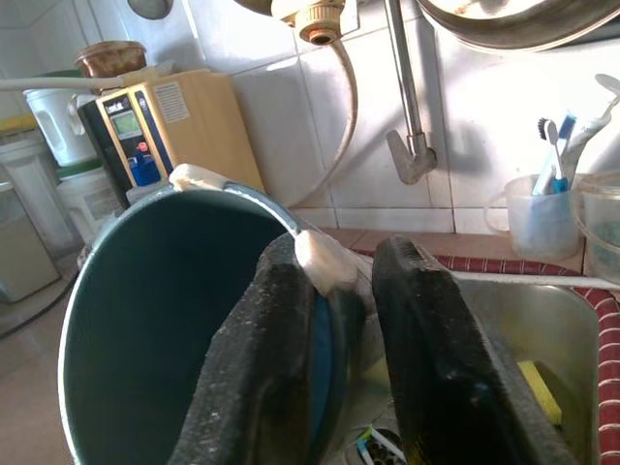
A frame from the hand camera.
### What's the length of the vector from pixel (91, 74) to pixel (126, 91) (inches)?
roughly 5.5 inches

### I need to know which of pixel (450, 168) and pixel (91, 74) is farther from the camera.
pixel (91, 74)

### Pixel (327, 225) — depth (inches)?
roughly 26.4 inches

